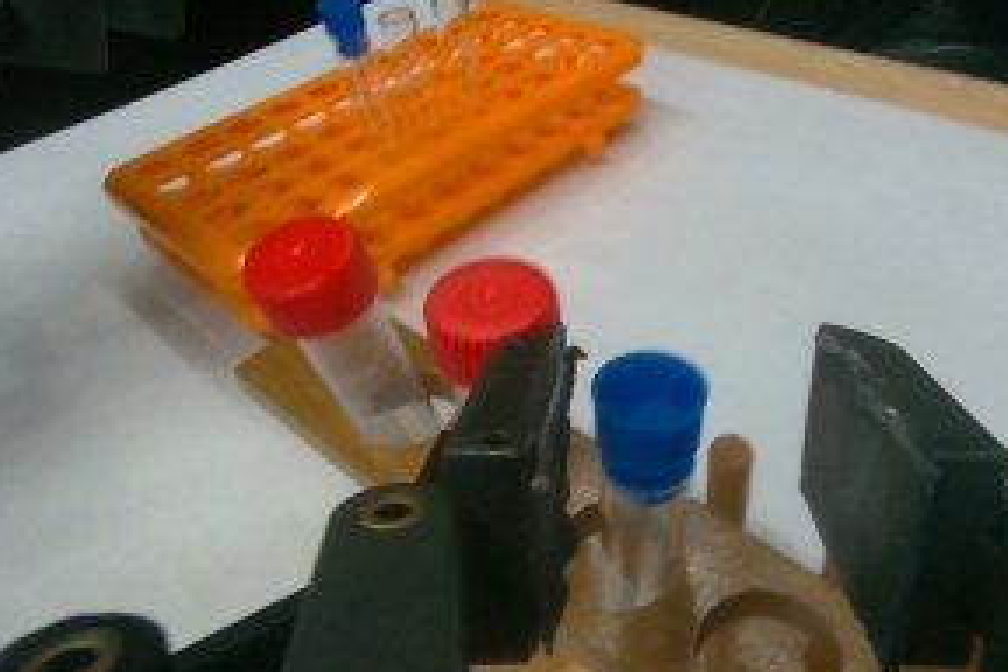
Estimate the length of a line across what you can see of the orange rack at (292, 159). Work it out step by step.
True size ≈ 23.7 cm
Opposite edges: (173, 261), (637, 54)
Size in the image = √((637 - 173)² + (261 - 54)²) = 508 px
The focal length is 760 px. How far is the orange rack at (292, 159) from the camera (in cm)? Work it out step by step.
Distance from the camera = focal length · true size / size in the image = 760 · 23.7 / 508 = 35.5 cm
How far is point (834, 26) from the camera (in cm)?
171.5
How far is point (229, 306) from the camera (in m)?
0.30
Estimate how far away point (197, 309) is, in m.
0.34
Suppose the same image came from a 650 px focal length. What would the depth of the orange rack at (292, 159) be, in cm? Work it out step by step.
Distance from the camera = focal length · true size / size in the image = 650 · 23.7 / 508 = 30.3 cm
